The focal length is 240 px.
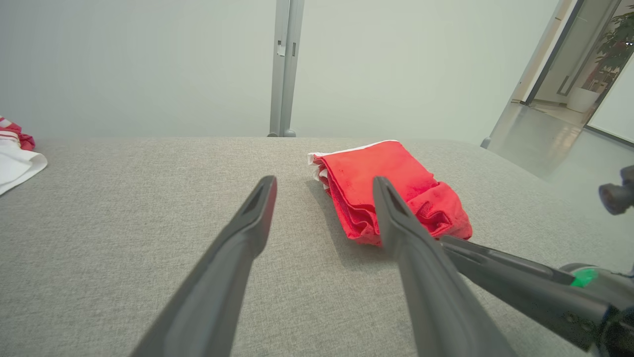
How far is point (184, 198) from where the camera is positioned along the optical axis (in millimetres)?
266

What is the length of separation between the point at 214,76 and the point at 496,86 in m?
1.068

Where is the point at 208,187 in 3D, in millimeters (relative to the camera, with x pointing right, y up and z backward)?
(-132, -22, -288)

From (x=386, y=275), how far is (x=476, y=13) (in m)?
0.951

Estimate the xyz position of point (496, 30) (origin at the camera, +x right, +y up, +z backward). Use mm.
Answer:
(633, 493, -839)

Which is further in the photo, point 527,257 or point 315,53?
point 315,53

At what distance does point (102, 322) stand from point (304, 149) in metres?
0.326

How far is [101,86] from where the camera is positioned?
567 millimetres

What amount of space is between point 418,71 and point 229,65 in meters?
0.618

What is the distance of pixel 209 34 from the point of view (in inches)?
23.15

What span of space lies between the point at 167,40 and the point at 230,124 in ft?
0.837

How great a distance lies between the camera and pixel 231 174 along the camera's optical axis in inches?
12.52

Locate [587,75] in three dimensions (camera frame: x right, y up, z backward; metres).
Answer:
(4.176, 1.454, -3.547)

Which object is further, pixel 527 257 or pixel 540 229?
pixel 540 229

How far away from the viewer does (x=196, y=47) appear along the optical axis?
0.593 metres

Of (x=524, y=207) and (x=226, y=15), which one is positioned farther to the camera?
(x=226, y=15)

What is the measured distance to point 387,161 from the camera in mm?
299

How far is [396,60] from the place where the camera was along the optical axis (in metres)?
0.790

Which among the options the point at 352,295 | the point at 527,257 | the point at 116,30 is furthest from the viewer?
the point at 116,30

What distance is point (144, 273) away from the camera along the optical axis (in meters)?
0.189

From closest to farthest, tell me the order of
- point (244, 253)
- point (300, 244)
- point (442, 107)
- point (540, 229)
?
point (244, 253) < point (300, 244) < point (540, 229) < point (442, 107)

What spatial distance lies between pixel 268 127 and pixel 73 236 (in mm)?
598

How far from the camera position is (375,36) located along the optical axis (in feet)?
2.387
